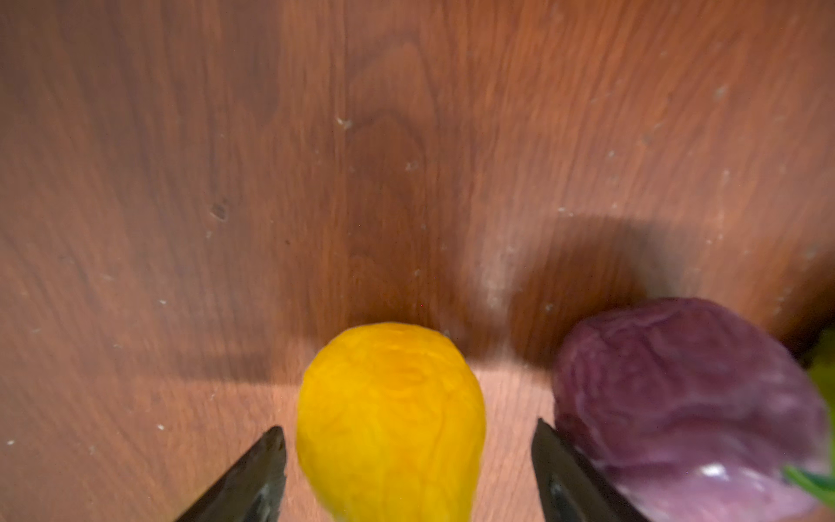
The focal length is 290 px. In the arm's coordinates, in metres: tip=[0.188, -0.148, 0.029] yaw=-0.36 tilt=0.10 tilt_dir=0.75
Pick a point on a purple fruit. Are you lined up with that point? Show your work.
Purple fruit: at (678, 389)
Where the gripper would land: (406, 385)
Gap right in the image ≈ 0.069 m
Gap up in the image ≈ 0.028 m
Image right, in the arm's axes = (cos(yaw), sin(yaw)) = (cos(-0.36), sin(-0.36)) = (0.936, -0.352)
Image up, in the arm's axes = (-sin(yaw), cos(yaw)) = (0.352, 0.936)
Move = gap right * image right + gap up * image up = 0.069 * (0.936, -0.352) + 0.028 * (0.352, 0.936) = (0.074, 0.002) m
Target = tip + move = (0.188, -0.148) + (0.074, 0.002) = (0.262, -0.146) m
Distance to move = sqrt(0.074^2 + 0.002^2) = 0.074 m
Lined up (within 0.02 m)? 0.074 >= 0.02, so no
